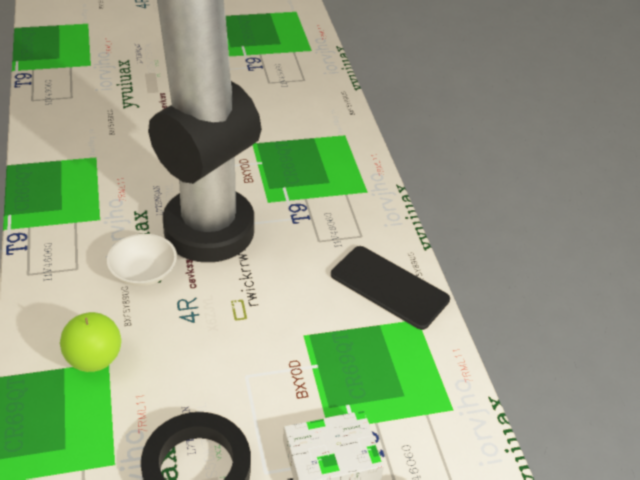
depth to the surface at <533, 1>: 3.06 meters
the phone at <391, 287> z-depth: 1.08 meters
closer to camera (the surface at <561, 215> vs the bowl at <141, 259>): the bowl at <141, 259>
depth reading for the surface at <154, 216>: 1.15 meters
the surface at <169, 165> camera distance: 1.02 meters
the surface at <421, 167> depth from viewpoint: 2.34 meters
